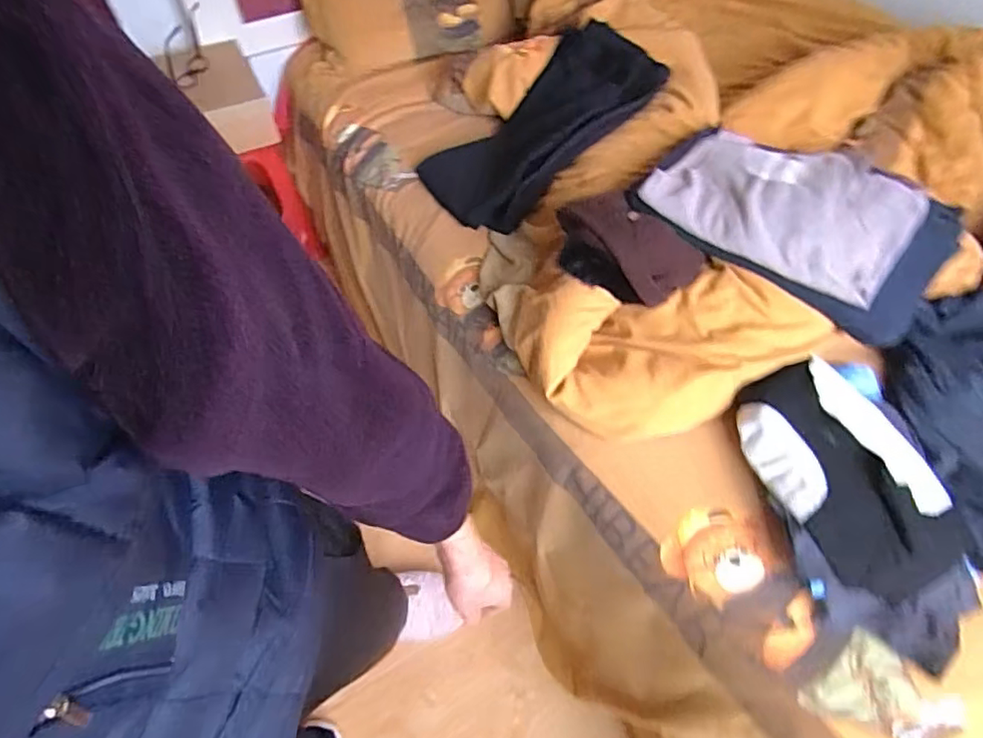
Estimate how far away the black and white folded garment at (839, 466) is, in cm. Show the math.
Opposite edges: (765, 377), (932, 581)
Actual size ≈ 35.9 cm
Apparent size = √((932 - 765)² + (581 - 377)²) = 264 px
Focal length ≈ 590 px
Depth = focal length × actual size / apparent size = 590 × 35.9 / 264 = 80.2 cm
